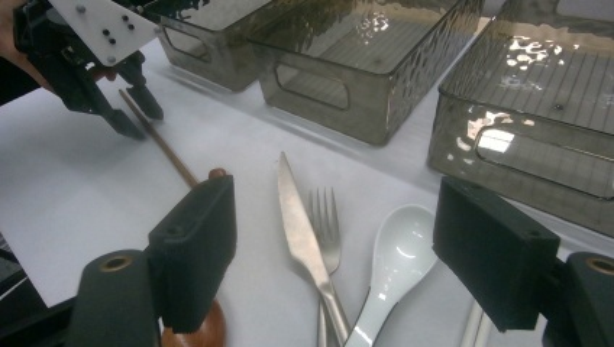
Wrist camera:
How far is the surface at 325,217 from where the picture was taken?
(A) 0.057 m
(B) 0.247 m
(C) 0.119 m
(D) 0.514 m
(B)
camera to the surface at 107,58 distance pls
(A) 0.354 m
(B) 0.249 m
(B)
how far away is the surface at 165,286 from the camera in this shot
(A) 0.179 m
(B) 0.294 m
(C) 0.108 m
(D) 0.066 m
(D)
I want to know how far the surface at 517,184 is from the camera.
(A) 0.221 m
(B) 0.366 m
(A)
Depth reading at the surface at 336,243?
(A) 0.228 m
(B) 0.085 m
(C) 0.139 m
(A)
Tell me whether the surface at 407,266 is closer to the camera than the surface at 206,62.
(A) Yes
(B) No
(A)
